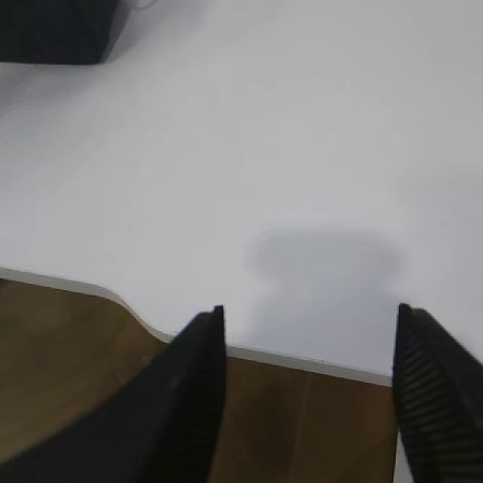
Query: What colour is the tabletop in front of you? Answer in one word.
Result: White
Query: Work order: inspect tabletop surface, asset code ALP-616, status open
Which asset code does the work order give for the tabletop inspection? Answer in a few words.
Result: ALP-616
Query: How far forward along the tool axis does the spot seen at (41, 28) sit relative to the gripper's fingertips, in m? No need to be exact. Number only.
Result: 0.39
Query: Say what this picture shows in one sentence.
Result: It shows a mostly empty white tabletop seen from above between two dark gripper fingers, with part of a black object in the top left corner.
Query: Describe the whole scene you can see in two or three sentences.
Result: A smooth, pale tabletop with a curved step in its near edge fills most of the view, with a brown surface visible below it. A dark object is partly in view at the top left corner, and a soft shadow falls on the tabletop. Two dark gripper fingers reach in from the bottom of the picture.
